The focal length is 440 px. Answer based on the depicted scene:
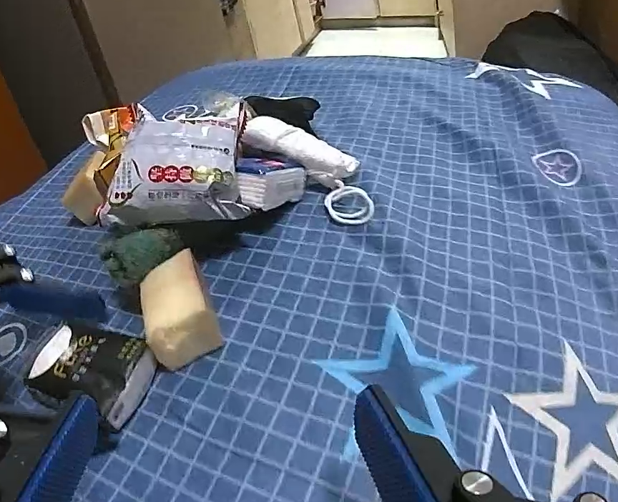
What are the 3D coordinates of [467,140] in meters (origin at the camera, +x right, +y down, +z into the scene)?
(0.126, -0.087, 0.323)

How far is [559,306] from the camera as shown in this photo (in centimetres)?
19.6

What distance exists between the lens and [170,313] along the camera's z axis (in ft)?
0.648

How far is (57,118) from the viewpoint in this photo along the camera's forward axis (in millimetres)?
951

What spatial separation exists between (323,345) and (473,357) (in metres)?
0.070

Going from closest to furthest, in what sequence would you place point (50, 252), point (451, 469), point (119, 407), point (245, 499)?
point (451, 469) < point (245, 499) < point (119, 407) < point (50, 252)

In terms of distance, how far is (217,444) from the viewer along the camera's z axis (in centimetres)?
17.0

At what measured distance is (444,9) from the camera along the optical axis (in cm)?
183.2

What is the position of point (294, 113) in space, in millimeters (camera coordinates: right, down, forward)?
(-9, -106, 328)

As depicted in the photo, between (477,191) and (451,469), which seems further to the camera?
(477,191)

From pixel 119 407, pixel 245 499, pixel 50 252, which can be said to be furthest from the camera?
pixel 50 252

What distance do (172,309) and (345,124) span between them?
0.238 m

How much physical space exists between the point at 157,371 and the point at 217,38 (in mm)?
1328

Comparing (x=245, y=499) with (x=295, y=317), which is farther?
(x=295, y=317)

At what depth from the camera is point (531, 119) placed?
0.337 meters

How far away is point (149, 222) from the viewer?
0.773 ft

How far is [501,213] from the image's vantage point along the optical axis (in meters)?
0.255

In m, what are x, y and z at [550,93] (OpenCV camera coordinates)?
(0.252, -0.162, 0.379)

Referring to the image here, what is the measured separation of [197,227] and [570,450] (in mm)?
241

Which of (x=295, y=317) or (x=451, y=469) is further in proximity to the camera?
(x=295, y=317)

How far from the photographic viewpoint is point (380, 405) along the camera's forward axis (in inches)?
4.18

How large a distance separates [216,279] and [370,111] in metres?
0.229

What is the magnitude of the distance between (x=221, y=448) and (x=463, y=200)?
0.204 meters
